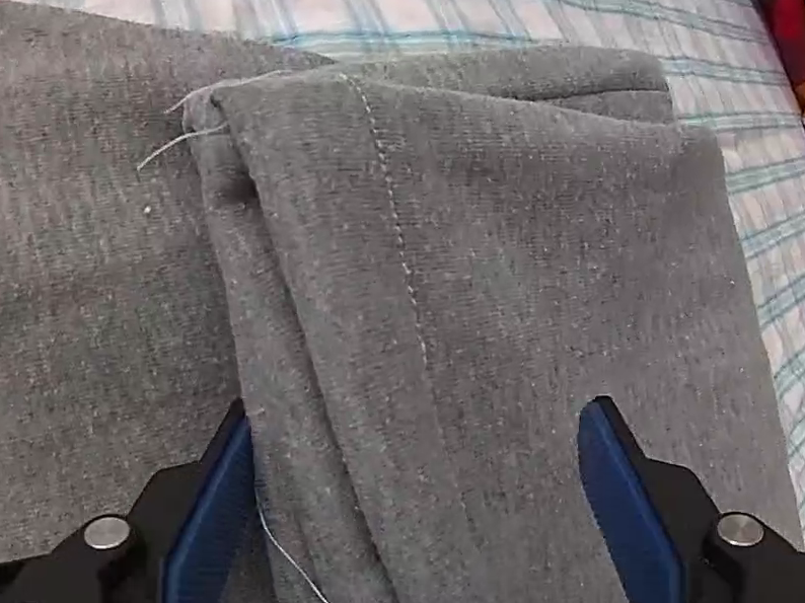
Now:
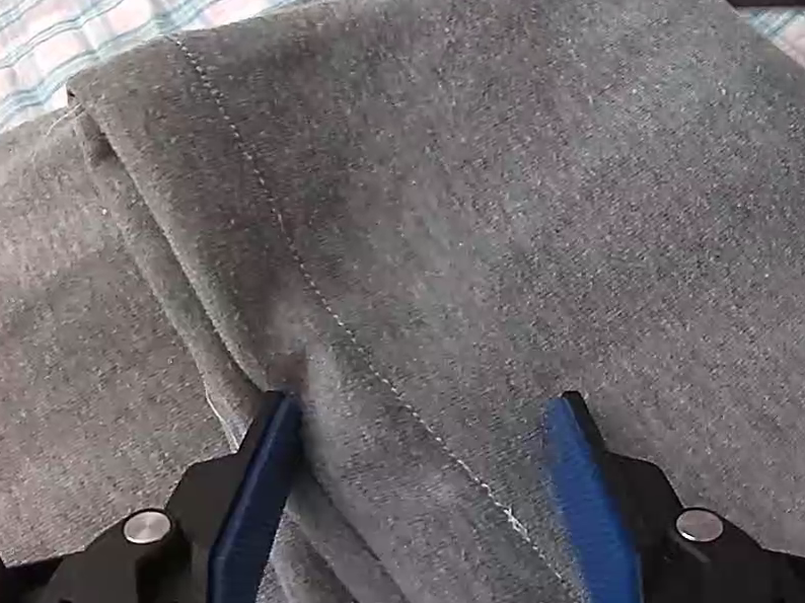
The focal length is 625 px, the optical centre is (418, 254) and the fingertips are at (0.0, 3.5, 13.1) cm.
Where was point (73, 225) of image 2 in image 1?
[102, 208]
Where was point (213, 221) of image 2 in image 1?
[373, 337]
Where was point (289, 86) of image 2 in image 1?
[454, 201]
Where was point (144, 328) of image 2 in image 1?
[162, 378]
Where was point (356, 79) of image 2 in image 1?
[515, 218]
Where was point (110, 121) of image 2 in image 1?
[270, 172]
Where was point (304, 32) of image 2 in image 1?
[485, 142]
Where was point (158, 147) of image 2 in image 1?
[327, 230]
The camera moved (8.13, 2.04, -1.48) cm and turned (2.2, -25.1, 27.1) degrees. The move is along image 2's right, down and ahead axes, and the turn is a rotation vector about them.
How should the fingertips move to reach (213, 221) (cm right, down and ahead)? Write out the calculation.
Same point in image 1: (373, 337)
Lens distortion: small
Without the rotation = (373, 337) rotated by (-2.2, 25.1, -27.1) degrees = (702, 313)
Disparity in x = 702 - 213 = 489 px
Pixels from centre = 702 - 418 = 284 px
Depth = (focal length * move right - pixels from centre * move ahead) / disparity = (625 * 8.13 - 284 * (-1.48)) / 489 = (5081.25 - (-420.32)) / 489 = 5501.57 / 489 = 11.3 cm
Right of the camera = (x - centre x) * depth / focal length = (213 - 418) * 11.3 / 625 = -3.7 cm
Down from the camera = (y - centre y) * depth / focal length = (221 - 254) * 11.3 / 625 = -0.6 cm
From the fingertips = (right, down, depth) - fingertips = (-3.7, -0.6, 11.3) - (0.0, 3.5, 13.1) = (-3.7, -4.1, -1.8) cm
Is that point where the fingertips would close? no
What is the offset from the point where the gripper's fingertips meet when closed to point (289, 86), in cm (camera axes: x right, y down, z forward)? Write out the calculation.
Same point in image 1: (454, 201)
Lens distortion: small
Without the rotation = (454, 201) rotated by (-2.2, 25.1, -27.1) degrees = (716, 138)
Disparity in x = 716 - 289 = 427 px
Pixels from centre = 716 - 418 = 298 px
Depth = (focal length * move right - pixels from centre * move ahead) / disparity = (625 * 8.13 - 298 * (-1.48)) / 427 = (5081.25 - (-441.04)) / 427 = 5522.29 / 427 = 12.9 cm
Right of the camera ≈ -2.8 cm
Down from the camera ≈ -3.6 cm
From the fingertips = (right, down, depth) - fingertips = (-2.8, -3.6, 12.9) - (0.0, 3.5, 13.1) = (-2.8, -7.1, -0.2) cm
Is that point where the fingertips would close? no
